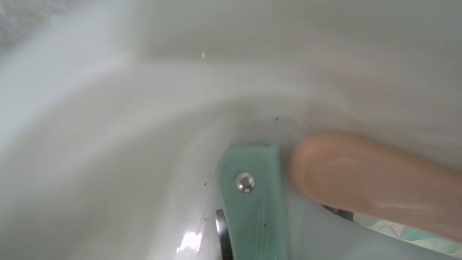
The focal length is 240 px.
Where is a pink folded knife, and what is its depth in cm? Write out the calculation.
Location: (425, 200)
Edge pixels: (434, 233), (457, 172)
Span in pixels = √((457 - 434)² + (233 - 172)²) = 65 px
Physical span ≈ 2.0 cm
Depth = focal length × physical span / span in pixels = 240 × 2.0 / 65 = 7.4 cm
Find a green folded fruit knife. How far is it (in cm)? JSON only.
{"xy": [256, 223], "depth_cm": 8.0}
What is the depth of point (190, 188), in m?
0.087
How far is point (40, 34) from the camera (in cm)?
8.0
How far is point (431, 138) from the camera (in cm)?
8.2
